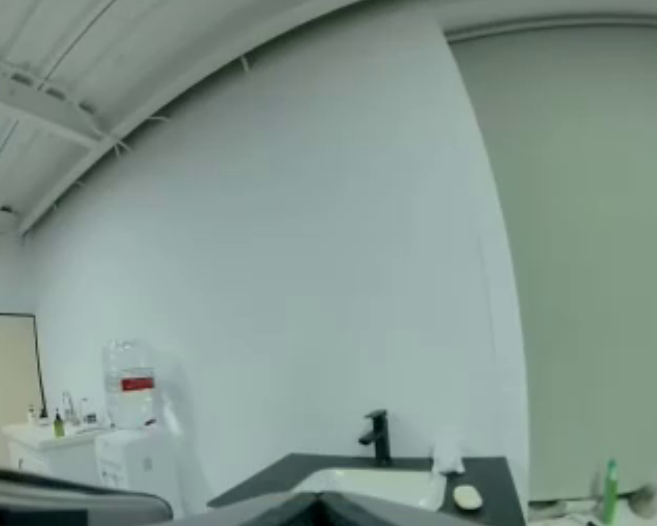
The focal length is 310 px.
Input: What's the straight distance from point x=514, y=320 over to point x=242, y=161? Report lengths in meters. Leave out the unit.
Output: 1.3
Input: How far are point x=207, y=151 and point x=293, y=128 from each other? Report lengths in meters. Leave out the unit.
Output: 0.5
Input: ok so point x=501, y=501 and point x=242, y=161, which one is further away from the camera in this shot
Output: point x=242, y=161
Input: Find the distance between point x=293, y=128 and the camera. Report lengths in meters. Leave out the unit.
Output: 1.4
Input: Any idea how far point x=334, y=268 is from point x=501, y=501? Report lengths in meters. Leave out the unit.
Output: 0.9
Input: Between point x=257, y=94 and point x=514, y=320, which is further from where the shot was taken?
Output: point x=257, y=94
